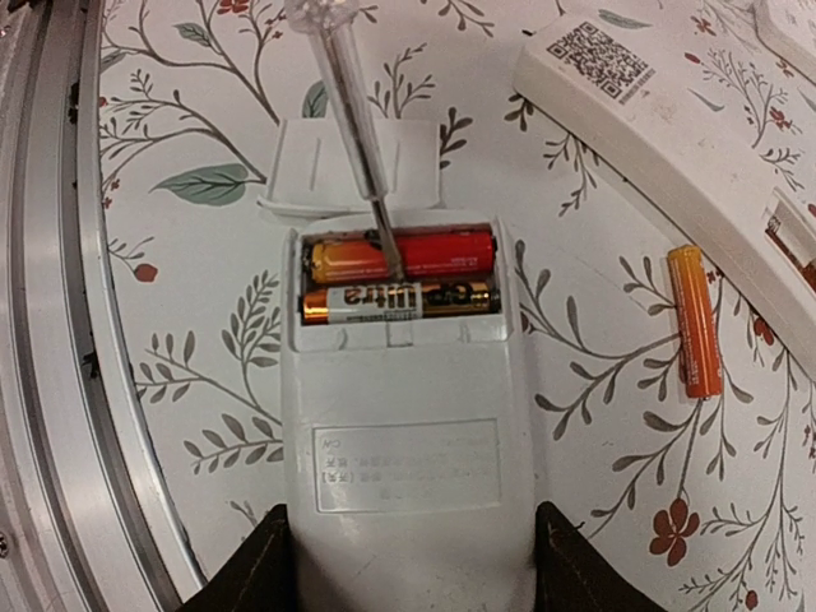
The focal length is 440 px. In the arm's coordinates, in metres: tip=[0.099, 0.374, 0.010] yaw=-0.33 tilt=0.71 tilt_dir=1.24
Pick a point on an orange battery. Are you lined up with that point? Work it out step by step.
Orange battery: pixel (698, 334)
Spot straight below the gripper: (415, 526)
Offset right in the image ≈ 0.078 m
Offset up in the image ≈ 0.043 m
Image right, in the arm's axes = (cos(yaw), sin(yaw)) = (cos(-0.33), sin(-0.33)) = (0.946, -0.324)
Image up, in the arm's axes = (-sin(yaw), cos(yaw)) = (0.324, 0.946)
Move = offset right × image right + offset up × image up = 0.078 × (0.946, -0.324) + 0.043 × (0.324, 0.946) = (0.088, 0.015) m
Goal = tip + move = (0.099, 0.374) + (0.088, 0.015) = (0.187, 0.389) m
Distance to move = √(0.088² + 0.015²) = 0.089 m
Lined up (within 0.02 m)? 0.089 ≥ 0.02, so no
